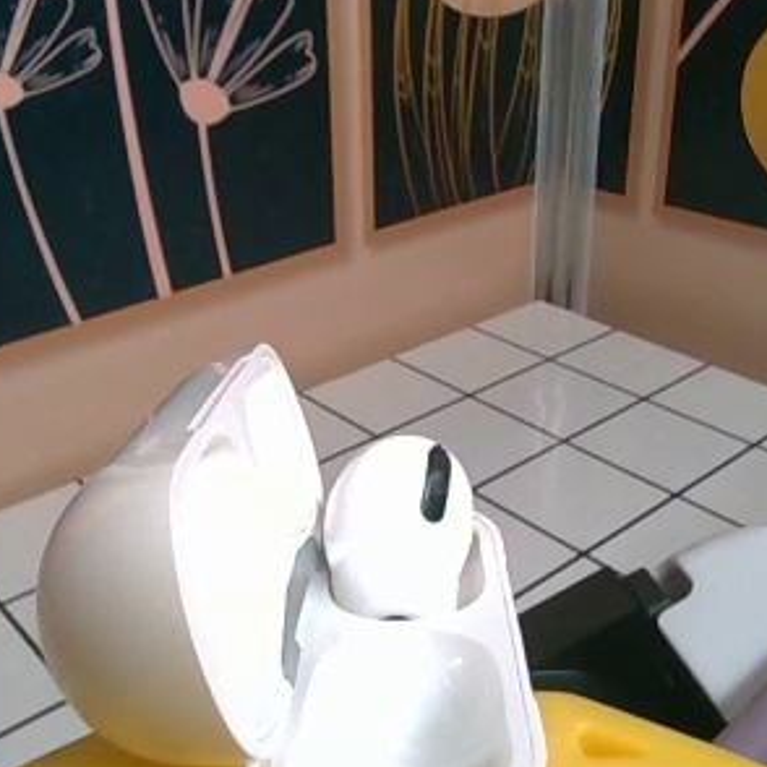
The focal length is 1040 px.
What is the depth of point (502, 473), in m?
0.74
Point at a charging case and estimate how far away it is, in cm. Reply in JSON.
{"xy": [387, 742], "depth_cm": 8.0}
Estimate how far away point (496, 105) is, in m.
0.94
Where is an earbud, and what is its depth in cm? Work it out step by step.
Location: (397, 507)
Opposite edges: (324, 526), (470, 526)
Apparent size = 470 - 324 = 146 px
Actual size ≈ 1.5 cm
Distance from the camera = focal length * actual size / apparent size = 1040 * 1.5 / 146 = 10.7 cm
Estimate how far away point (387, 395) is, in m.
0.85
